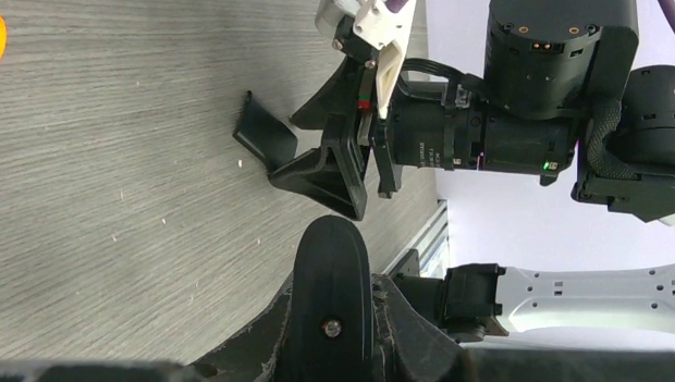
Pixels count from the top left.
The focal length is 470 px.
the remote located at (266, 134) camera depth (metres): 0.36
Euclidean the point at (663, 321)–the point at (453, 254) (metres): 0.48
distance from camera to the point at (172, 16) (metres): 0.29
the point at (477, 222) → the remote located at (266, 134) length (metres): 0.59
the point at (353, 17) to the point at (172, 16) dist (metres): 0.12
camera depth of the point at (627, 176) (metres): 0.26
